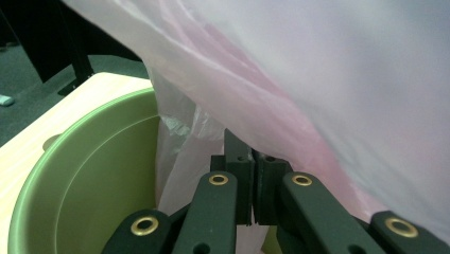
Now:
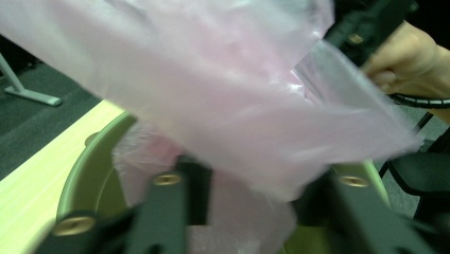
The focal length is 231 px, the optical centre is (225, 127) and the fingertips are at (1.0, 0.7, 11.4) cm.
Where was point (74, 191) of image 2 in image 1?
[31, 201]
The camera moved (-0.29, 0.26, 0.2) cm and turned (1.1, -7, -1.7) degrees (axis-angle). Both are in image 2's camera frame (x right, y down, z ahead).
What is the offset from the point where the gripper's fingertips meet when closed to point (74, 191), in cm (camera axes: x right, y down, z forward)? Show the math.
Same point in image 1: (31, 201)
Lens distortion: small
Corrected for the turn = (31, 201) rotated by (-1.1, 7, 1.7) degrees = (72, 194)
Parallax in y = 194 − 191 = 3 px, too small to triangulate
Estimated depth ≈ 15.2 cm
Right of the camera = (x − centre x) × depth / focal length = (74 − 225) × 15.2 / 231 = -9.9 cm
Down from the camera = (y − centre y) × depth / focal length = (191 − 127) × 15.2 / 231 = 4.2 cm
Offset = (right, down, depth) − fingertips = (-9.9, 4.2, 15.2) − (1.0, 0.7, 11.4) = (-10.9, 3.5, 3.8) cm
Between the fingers? no
